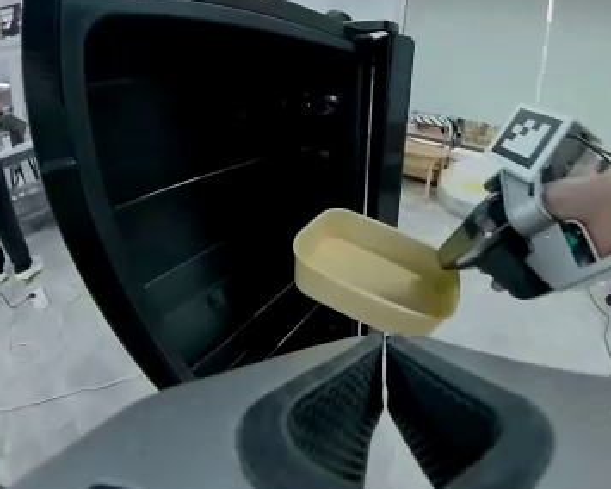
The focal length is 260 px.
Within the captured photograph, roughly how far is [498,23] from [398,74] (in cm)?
297.9

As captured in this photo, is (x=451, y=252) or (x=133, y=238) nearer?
(x=451, y=252)

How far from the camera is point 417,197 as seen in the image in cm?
232.9

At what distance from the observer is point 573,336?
84.4 cm

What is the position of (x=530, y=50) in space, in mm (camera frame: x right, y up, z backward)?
(2126, 1917, -1505)

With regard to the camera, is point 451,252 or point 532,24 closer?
point 451,252

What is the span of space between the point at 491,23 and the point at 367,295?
326.1 cm

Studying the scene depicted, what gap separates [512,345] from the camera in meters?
0.923

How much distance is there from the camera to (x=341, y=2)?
2.680 m

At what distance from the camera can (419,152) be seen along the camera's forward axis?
2.221 m

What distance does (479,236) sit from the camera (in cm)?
20.6

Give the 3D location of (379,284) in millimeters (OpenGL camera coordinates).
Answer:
(80, -46, -281)

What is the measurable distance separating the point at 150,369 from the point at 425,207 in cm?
229.9

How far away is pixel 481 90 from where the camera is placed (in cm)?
207.6

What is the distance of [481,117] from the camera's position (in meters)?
2.210

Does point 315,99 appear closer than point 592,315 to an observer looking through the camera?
Yes

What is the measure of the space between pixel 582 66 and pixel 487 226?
119.72 inches

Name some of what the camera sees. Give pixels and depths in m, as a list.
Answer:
- container (370, 271): 0.294 m
